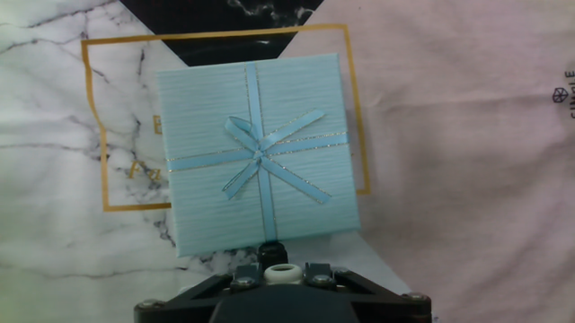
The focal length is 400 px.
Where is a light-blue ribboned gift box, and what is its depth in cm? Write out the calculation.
Position in the image: (254, 126)
Opposite edges: (167, 164), (348, 141)
Size in pixels = √((348 − 167)² + (164 − 141)²) = 182 px
Real size ≈ 14.9 cm
Distance = focal length × real size / size in pixels = 400 × 14.9 / 182 = 32.7 cm
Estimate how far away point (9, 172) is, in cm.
37.5
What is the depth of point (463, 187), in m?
0.426
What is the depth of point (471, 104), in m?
0.429
